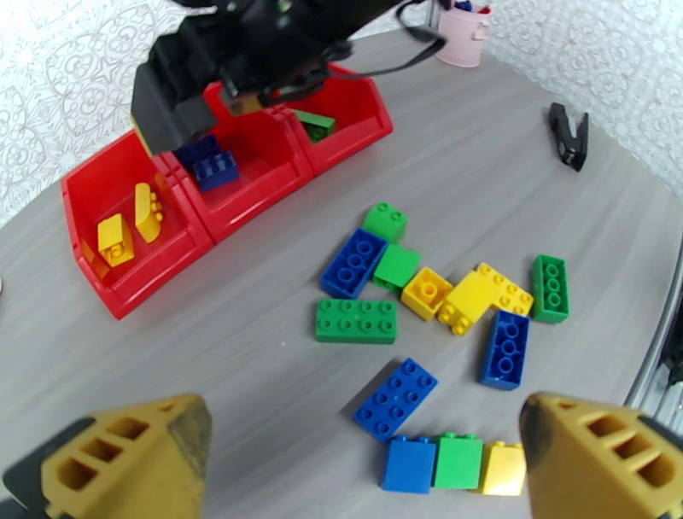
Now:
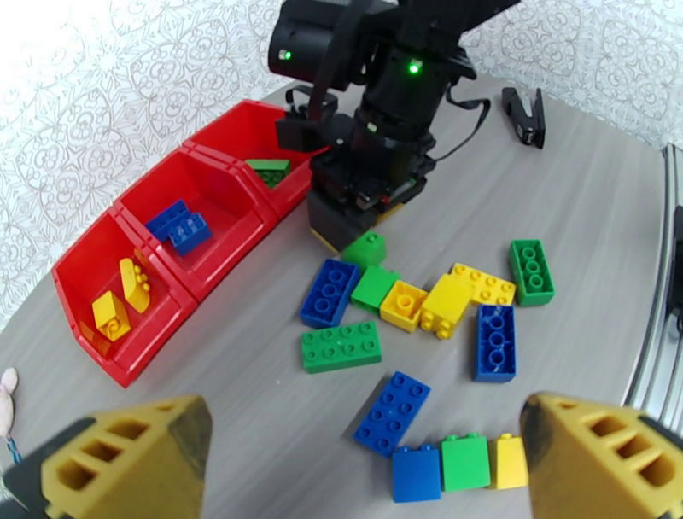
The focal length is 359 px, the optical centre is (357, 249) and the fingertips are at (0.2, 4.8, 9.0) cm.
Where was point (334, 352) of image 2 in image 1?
[350, 325]
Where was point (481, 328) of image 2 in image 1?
[497, 332]
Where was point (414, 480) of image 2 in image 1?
[406, 470]
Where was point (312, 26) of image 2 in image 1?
out of view
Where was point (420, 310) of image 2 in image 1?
[442, 301]
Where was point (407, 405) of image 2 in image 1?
[414, 394]
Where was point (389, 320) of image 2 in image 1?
[409, 304]
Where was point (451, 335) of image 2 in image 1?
[465, 332]
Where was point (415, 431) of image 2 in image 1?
[413, 421]
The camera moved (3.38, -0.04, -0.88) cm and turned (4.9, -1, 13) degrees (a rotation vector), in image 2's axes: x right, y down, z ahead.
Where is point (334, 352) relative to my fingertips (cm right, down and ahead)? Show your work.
Same point in image 1: (350, 325)
Lens distortion: small
With the camera's turn undone = (350, 325) rotated by (-4.9, 1, -13) degrees = (377, 356)
Parallax in x = 377 − 334 = 43 px
Pixels from centre = 377 − 357 = 20 px
Depth = (focal length × move right − pixels from centre × move ahead) ÷ parallax = (359 × 3.38 − 20 × (-0.88)) ÷ 43 = (1213.42 − (-17.6)) ÷ 43 = 1231.02 ÷ 43 = 28.6 cm
Right of the camera ≈ -1.9 cm
Down from the camera ≈ 8.4 cm
Offset = (right, down, depth) − fingertips = (-1.9, 8.4, 28.6) − (0.2, 4.8, 9.0) = (-2.1, 3.6, 19.6) cm
Between the fingers? no
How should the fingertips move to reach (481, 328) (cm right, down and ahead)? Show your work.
Same point in image 1: (497, 332)
Lens distortion: too large to triangulate
Estimated depth ≈ 28.6 cm
Right of the camera ≈ 10.6 cm
Down from the camera ≈ 6.7 cm
Offset = (right, down, depth) − fingertips = (10.6, 6.7, 28.6) − (0.2, 4.8, 9.0) = (10.4, 1.9, 19.6) cm
Between the fingers? no
